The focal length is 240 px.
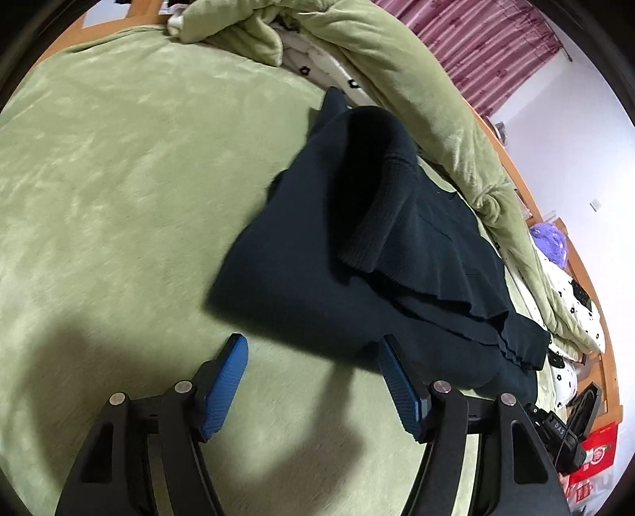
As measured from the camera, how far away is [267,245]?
11.1cm

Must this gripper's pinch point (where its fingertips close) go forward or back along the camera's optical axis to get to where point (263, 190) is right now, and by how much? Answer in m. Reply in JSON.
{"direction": "forward", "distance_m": 0.037}

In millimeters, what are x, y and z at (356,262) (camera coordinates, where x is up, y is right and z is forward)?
(7, 21, 117)

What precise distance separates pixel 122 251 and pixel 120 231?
0.51 inches

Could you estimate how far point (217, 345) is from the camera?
4.01 inches

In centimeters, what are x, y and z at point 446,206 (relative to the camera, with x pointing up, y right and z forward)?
(12.4, 23.7, 37.8)

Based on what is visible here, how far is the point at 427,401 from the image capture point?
68mm

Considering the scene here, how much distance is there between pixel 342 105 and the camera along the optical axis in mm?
258

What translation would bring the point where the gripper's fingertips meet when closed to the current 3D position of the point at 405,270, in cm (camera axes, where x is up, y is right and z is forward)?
(3.8, 5.5, 0.8)

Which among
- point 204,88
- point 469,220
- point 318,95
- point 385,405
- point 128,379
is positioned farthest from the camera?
point 469,220

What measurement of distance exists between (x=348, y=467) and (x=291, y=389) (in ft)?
0.182

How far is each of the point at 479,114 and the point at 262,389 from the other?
107.52 inches

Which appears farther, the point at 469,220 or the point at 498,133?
the point at 498,133

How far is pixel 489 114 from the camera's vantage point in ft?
4.967

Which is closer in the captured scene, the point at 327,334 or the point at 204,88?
the point at 327,334

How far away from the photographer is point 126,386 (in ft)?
0.230

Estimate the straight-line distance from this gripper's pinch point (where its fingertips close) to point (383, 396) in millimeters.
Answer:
60

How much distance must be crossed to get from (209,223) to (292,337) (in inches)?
3.12

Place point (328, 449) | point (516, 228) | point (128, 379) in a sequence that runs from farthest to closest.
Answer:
1. point (516, 228)
2. point (328, 449)
3. point (128, 379)

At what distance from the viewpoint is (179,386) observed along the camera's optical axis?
0.070 m

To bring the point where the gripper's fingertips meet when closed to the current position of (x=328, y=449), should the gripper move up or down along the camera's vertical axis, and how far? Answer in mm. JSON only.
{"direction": "down", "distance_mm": 53}

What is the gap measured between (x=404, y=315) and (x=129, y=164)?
209 mm

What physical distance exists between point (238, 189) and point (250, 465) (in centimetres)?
16.3

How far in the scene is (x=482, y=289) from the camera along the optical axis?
8.27 inches

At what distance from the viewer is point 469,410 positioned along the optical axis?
0.064 meters

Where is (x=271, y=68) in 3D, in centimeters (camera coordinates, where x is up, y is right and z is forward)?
(41.1, -8.4, 34.8)

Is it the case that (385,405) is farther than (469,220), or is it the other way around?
(469,220)
